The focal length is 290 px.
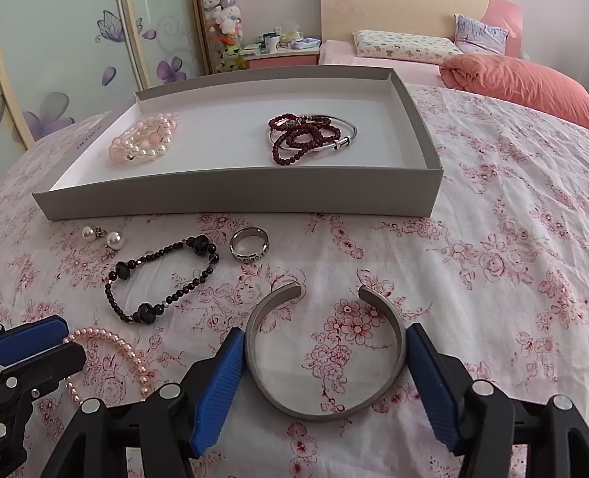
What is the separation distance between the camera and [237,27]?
1640 mm

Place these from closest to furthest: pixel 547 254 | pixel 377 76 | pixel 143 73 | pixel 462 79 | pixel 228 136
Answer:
1. pixel 547 254
2. pixel 228 136
3. pixel 377 76
4. pixel 462 79
5. pixel 143 73

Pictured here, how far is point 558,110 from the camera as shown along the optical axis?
702 mm

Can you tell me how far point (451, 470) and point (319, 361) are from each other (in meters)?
0.074

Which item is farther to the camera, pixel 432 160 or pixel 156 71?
pixel 156 71

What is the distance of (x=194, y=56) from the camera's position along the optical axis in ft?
5.767

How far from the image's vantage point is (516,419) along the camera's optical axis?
0.052m

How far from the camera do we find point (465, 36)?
139.1cm

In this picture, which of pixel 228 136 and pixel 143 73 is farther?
pixel 143 73

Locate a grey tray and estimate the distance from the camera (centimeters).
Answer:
(241, 195), 16.8 centimeters

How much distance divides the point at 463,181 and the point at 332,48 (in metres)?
1.793

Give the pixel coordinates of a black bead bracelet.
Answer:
(163, 276)

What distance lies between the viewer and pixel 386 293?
0.441ft

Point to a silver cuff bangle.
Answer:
(323,353)

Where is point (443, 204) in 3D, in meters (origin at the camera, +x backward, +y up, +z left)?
(-0.172, 0.023, -0.095)

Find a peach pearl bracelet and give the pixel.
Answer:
(108, 362)

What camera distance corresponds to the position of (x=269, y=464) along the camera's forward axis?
0.289ft

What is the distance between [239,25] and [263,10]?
21.5cm

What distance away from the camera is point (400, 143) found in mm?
218

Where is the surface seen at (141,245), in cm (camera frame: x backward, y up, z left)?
(-17.5, -0.3, 10.1)

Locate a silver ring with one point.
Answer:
[250,244]

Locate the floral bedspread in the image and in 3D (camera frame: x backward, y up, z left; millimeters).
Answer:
(519, 281), at (-127, -22, -123)

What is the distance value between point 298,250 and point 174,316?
0.243ft
